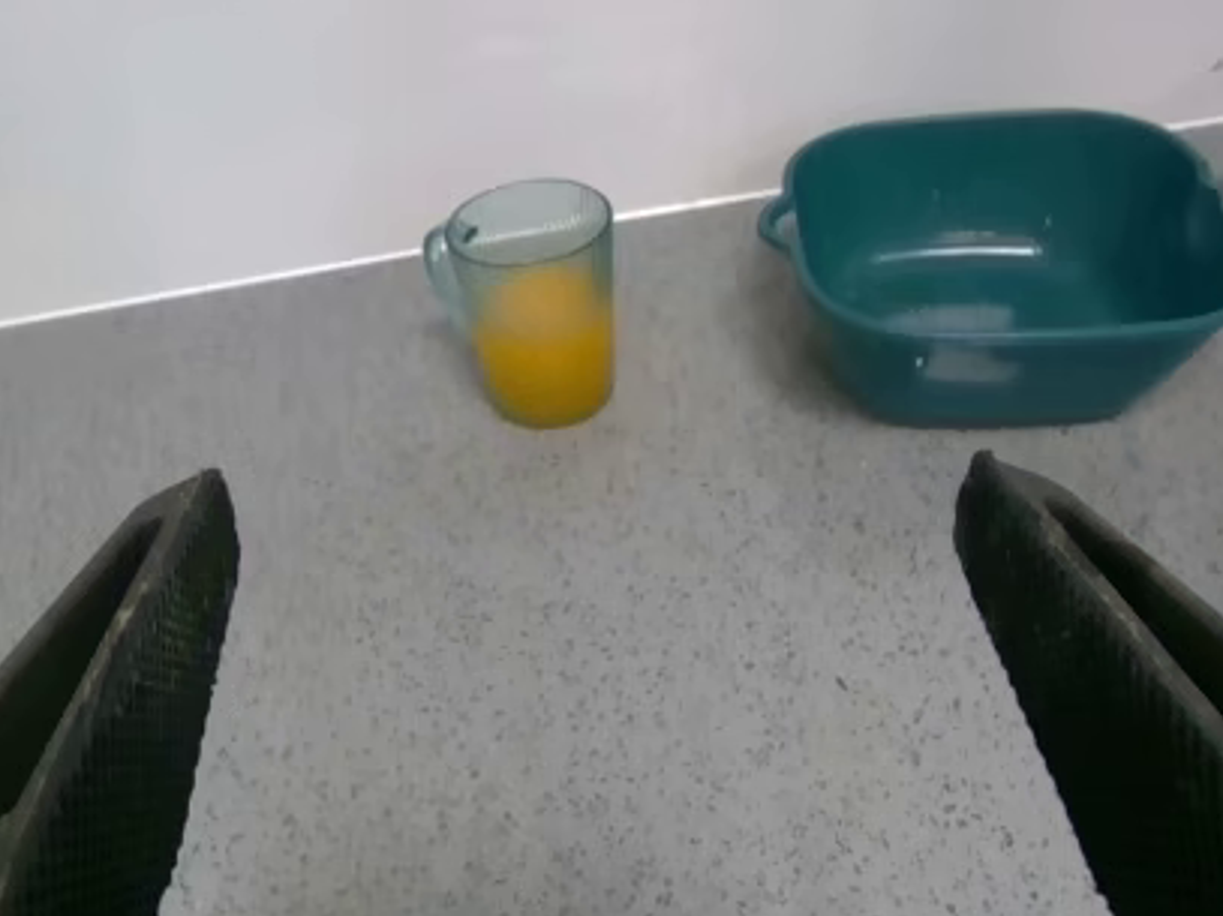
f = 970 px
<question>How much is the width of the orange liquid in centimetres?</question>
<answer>About 7.1 centimetres.</answer>
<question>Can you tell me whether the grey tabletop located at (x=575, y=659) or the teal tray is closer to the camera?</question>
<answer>The grey tabletop is closer.</answer>
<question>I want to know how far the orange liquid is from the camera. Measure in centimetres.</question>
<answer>49.5 centimetres, roughly.</answer>
